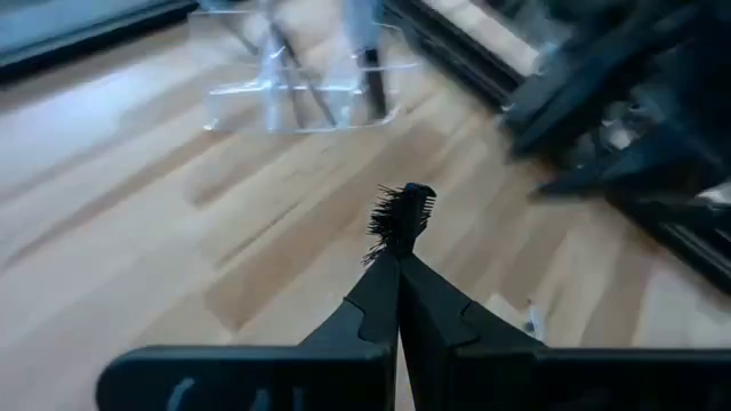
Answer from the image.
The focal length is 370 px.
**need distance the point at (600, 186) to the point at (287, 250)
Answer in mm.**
Around 220 millimetres.

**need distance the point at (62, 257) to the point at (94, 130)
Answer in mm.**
Around 111 millimetres.

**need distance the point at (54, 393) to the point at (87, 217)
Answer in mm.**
Around 116 millimetres.

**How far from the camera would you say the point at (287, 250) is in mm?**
The camera is 297 millimetres from the point at (287, 250).

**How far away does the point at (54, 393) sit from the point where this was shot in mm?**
That's 216 millimetres.

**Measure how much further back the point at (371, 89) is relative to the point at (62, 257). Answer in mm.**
Just about 111 millimetres.

